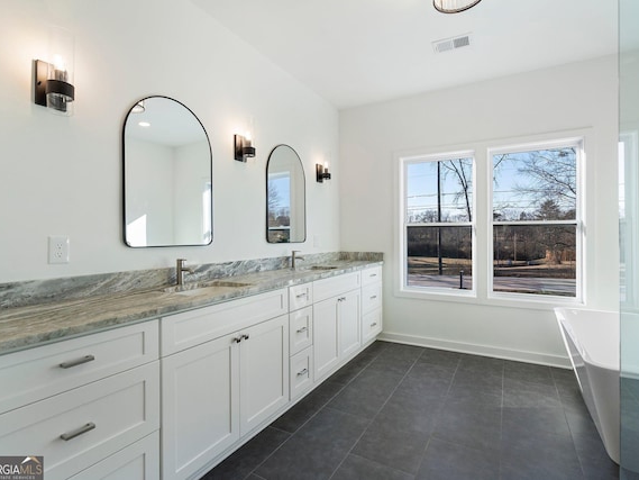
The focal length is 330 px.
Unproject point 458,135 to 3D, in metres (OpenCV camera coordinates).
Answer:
(1.51, -1.13, 3.52)

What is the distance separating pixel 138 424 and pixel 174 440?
0.23 metres

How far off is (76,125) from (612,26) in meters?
3.68

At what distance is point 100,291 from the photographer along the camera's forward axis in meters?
1.75

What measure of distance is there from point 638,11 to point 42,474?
2878 millimetres

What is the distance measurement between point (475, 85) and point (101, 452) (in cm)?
405

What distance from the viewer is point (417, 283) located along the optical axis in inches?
153

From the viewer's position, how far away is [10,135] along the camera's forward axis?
1.48 m

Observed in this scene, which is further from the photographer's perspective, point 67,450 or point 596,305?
point 596,305

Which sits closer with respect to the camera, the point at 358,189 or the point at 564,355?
the point at 564,355

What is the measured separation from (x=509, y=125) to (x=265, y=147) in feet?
8.01

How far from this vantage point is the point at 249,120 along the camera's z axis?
9.13ft

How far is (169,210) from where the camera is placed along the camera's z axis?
7.00 ft

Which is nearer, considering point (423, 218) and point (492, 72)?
point (492, 72)

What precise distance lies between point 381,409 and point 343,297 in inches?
38.0

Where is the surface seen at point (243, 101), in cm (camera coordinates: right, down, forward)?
(-62, -113, 275)

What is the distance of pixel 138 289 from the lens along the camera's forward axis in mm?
1920

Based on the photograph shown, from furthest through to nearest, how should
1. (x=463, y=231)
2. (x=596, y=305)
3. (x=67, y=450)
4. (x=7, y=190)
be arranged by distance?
(x=463, y=231) > (x=596, y=305) > (x=7, y=190) > (x=67, y=450)

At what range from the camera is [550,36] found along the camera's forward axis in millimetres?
2603

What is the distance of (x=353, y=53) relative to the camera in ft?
9.53

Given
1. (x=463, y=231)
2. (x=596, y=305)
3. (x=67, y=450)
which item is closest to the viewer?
(x=67, y=450)

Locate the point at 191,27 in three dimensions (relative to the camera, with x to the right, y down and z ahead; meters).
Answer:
(-0.87, -1.45, 2.30)

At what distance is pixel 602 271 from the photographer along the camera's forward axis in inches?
115
